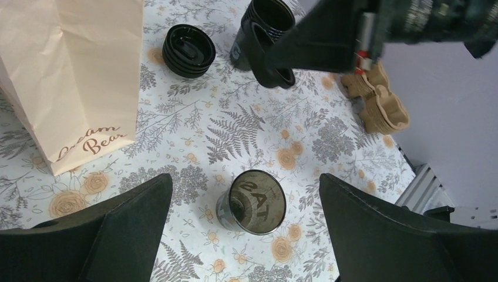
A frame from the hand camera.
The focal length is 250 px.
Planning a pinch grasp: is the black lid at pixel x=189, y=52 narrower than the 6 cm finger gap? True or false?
false
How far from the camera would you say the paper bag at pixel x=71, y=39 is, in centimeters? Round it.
The estimated depth of the paper bag at pixel x=71, y=39 from the camera is 19 cm.
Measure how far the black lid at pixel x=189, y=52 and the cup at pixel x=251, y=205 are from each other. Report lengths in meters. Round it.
The distance separating the black lid at pixel x=189, y=52 and the cup at pixel x=251, y=205 is roughly 0.29 m.
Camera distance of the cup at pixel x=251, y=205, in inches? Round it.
Relative to the camera, the cup at pixel x=251, y=205 sits at a depth of 17 in.
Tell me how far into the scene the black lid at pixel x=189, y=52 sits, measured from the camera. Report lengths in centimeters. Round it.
In this image, the depth of the black lid at pixel x=189, y=52 is roughly 46 cm.
